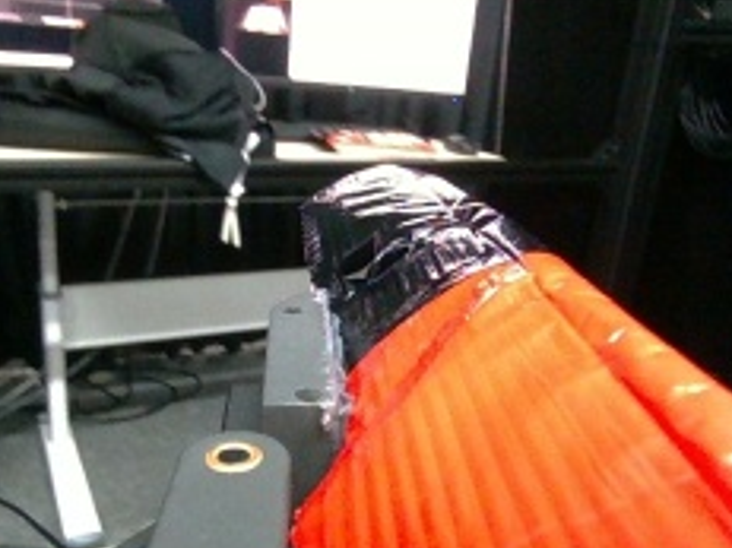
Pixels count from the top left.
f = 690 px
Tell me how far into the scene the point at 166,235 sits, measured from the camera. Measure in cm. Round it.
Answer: Around 175 centimeters.
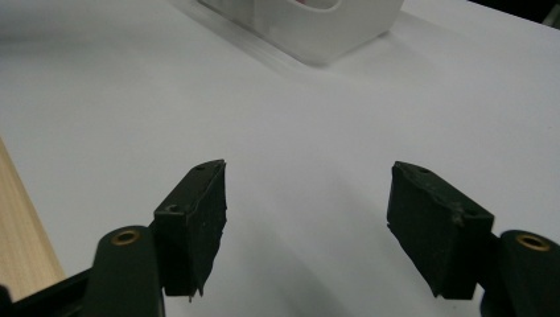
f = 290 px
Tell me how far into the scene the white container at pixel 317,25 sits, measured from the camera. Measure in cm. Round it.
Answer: Around 22 centimeters.
